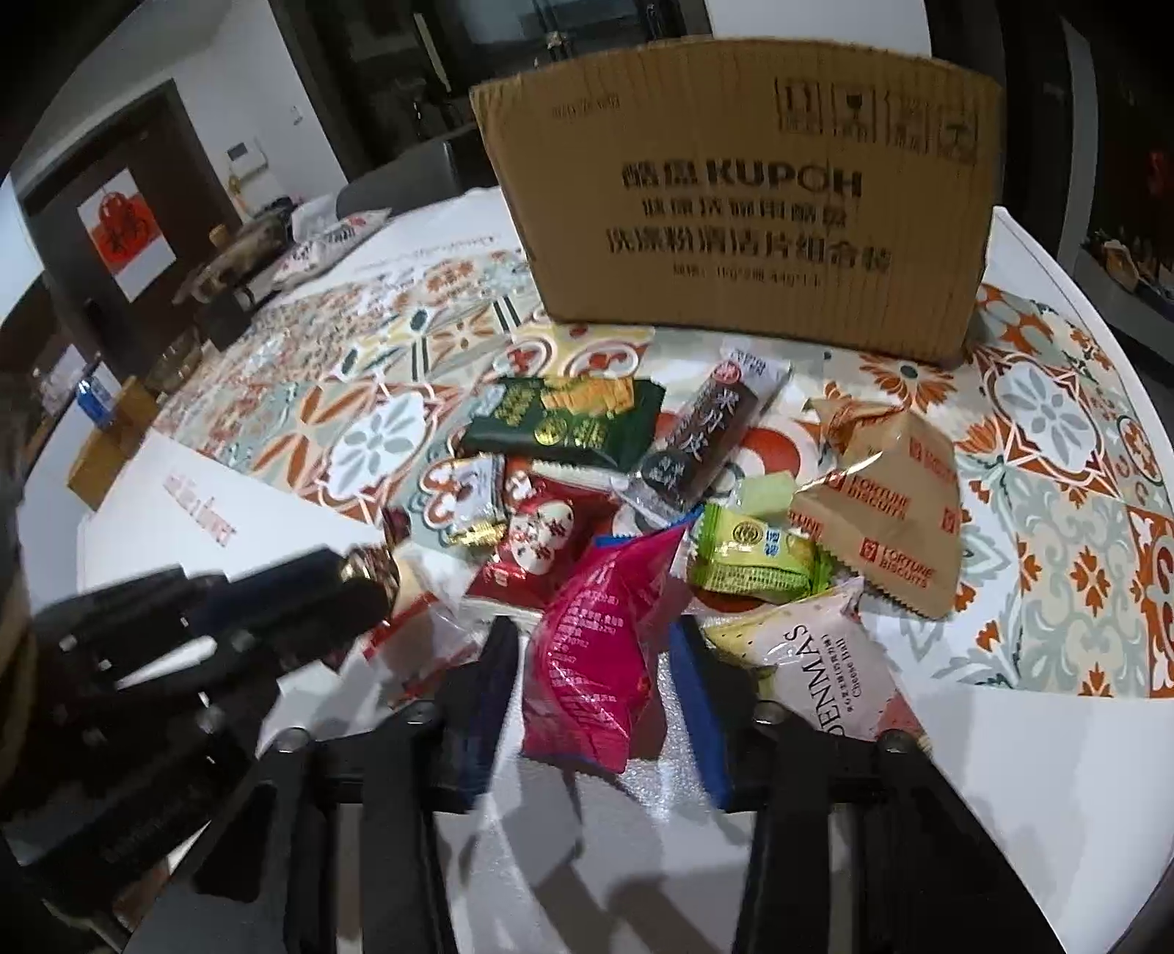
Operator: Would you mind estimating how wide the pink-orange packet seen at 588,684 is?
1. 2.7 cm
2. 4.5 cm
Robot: 1
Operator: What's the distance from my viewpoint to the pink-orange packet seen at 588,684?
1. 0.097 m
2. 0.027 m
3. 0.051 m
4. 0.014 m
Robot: 1
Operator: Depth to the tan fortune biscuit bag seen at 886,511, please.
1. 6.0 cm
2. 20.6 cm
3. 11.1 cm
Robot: 3
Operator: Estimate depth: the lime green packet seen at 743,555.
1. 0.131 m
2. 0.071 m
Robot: 1
